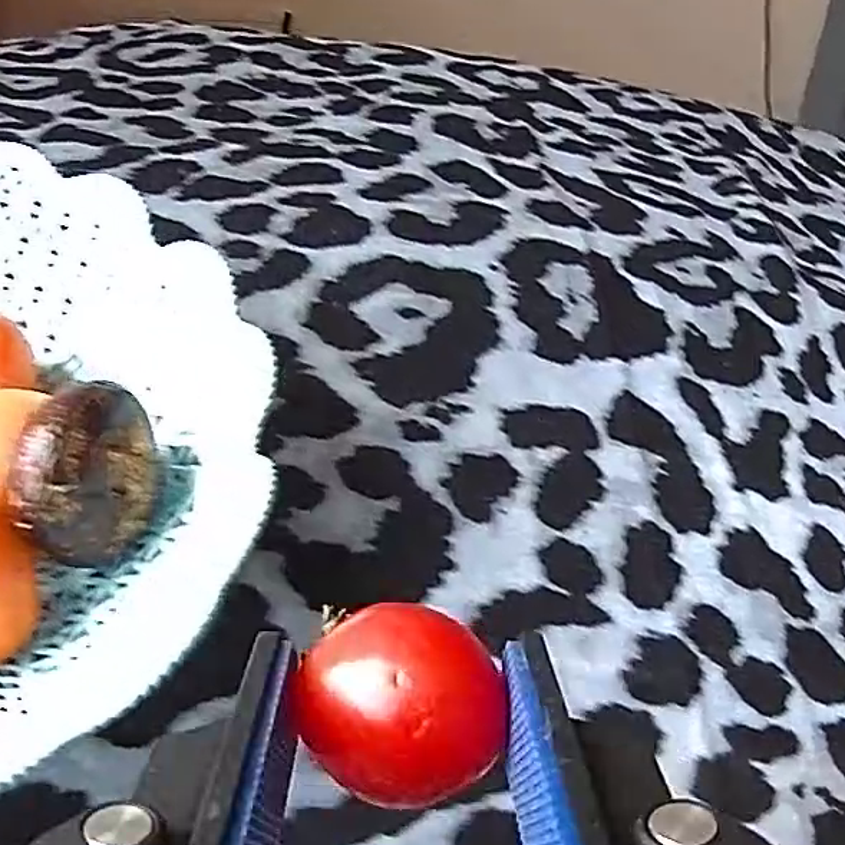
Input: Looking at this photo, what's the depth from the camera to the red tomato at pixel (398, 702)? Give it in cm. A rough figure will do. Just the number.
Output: 11
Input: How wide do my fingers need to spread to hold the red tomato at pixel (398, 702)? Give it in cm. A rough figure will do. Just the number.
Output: 3
